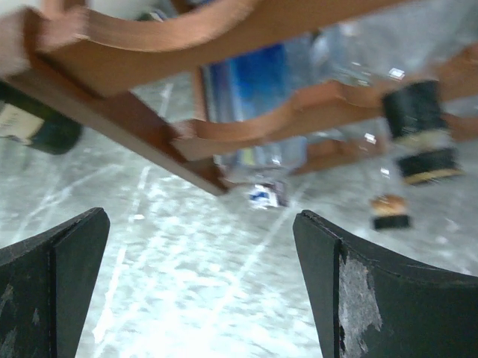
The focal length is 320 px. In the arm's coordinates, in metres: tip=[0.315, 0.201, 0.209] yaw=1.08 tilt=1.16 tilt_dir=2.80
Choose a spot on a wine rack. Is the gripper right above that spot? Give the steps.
Wine rack: at (71, 54)
Spot straight below the gripper: (270, 245)
Offset right in the picture ≈ -0.034 m
Offset up in the picture ≈ 0.058 m
Picture right, in the arm's axes = (cos(yaw), sin(yaw)) = (cos(1.08), sin(1.08)) = (0.471, 0.882)
Picture up, in the arm's axes = (-sin(yaw), cos(yaw)) = (-0.882, 0.471)
Move = offset right * picture right + offset up * picture up = -0.034 * (0.471, 0.882) + 0.058 * (-0.882, 0.471) = (-0.067, -0.003) m
Goal = tip + move = (0.315, 0.201) + (-0.067, -0.003) = (0.248, 0.198) m
Length of the move = sqrt((-0.067)^2 + (-0.003)^2) = 0.067 m
Lined up (within 0.02 m)? 0.067 >= 0.02, so no
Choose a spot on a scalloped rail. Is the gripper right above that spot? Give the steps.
Scalloped rail: at (331, 104)
Spot straight below the gripper: (270, 245)
Offset right in the picture ≈ 0.064 m
Offset up in the picture ≈ 0.075 m
Picture right, in the arm's axes = (cos(yaw), sin(yaw)) = (cos(1.08), sin(1.08)) = (0.471, 0.882)
Picture up, in the arm's axes = (-sin(yaw), cos(yaw)) = (-0.882, 0.471)
Move = offset right * picture right + offset up * picture up = 0.064 * (0.471, 0.882) + 0.075 * (-0.882, 0.471) = (-0.036, 0.092) m
Goal = tip + move = (0.315, 0.201) + (-0.036, 0.092) = (0.279, 0.293) m
Length of the move = sqrt((-0.036)^2 + 0.092^2) = 0.099 m
Lined up (within 0.02 m)? 0.099 >= 0.02, so no
